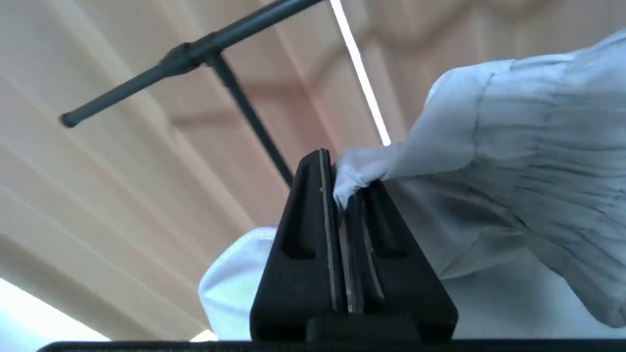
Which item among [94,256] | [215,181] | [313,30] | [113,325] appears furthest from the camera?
[113,325]

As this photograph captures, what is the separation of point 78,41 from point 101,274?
83.0cm

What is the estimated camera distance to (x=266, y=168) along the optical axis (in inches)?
31.19

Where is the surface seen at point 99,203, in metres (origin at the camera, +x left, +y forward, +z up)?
(0.582, 0.876, -0.075)

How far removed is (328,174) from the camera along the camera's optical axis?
119 mm

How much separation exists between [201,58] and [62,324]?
4.158 ft

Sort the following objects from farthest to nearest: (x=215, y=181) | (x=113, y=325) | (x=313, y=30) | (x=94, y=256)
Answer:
(x=113, y=325)
(x=94, y=256)
(x=215, y=181)
(x=313, y=30)

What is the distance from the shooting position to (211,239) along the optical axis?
0.967 meters

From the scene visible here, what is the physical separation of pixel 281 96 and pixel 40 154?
0.614m

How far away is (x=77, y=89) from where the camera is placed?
65.2 cm

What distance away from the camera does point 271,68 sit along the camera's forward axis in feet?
2.039

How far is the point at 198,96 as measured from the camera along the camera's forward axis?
659 millimetres

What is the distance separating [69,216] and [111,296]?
0.445 metres

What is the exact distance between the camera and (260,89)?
2.068 ft

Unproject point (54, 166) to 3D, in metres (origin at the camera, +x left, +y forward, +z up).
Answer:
(0.639, 0.791, 0.025)

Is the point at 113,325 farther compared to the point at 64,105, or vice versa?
the point at 113,325

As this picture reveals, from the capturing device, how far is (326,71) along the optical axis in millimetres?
611

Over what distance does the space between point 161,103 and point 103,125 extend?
0.184 metres

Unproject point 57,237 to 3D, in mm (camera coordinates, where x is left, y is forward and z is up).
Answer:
(775, 971, -186)

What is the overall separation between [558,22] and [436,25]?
200 millimetres

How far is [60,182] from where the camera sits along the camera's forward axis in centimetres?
82.5

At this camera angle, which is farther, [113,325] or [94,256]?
[113,325]
